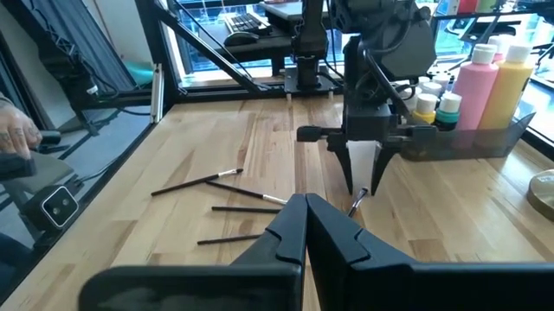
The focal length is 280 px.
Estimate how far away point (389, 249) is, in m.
0.064
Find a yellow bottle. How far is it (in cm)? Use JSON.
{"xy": [514, 67], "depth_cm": 40.0}
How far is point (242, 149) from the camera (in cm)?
52.8
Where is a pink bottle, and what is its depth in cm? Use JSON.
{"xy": [473, 83], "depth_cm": 41.7}
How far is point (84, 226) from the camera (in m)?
0.384
